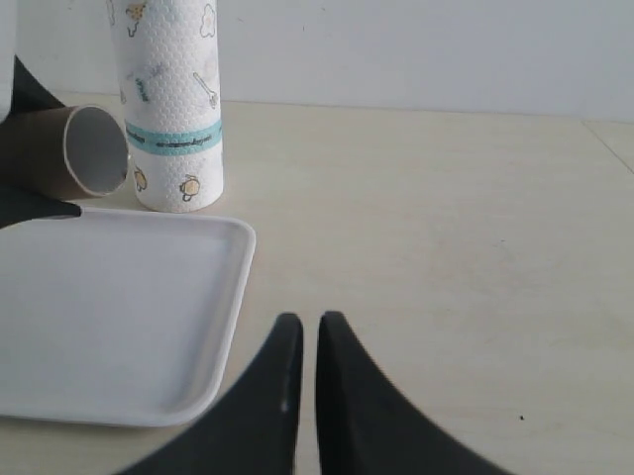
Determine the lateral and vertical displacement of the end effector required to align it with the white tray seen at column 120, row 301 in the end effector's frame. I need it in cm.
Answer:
The alignment correction needed for the white tray seen at column 120, row 301 in the end effector's frame is 13.8 cm to the left and 10.9 cm down.
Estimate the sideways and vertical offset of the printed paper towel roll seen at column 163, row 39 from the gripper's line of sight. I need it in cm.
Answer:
Getting the TCP in line with the printed paper towel roll takes 10.8 cm to the left and 6.8 cm up.
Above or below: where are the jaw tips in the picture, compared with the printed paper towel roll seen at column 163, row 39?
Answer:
The jaw tips appear below the printed paper towel roll seen at column 163, row 39 in the picture.
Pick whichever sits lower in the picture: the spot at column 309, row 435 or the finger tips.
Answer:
In the picture, the spot at column 309, row 435 appears lower than the finger tips.
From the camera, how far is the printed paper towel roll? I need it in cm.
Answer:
The printed paper towel roll appears at a camera distance of 36.3 cm.
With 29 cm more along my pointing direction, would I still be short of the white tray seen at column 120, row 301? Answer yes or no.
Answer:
no
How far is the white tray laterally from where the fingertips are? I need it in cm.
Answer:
The horizontal offset in the image from the tool tip to the white tray is 13.8 cm to the left.
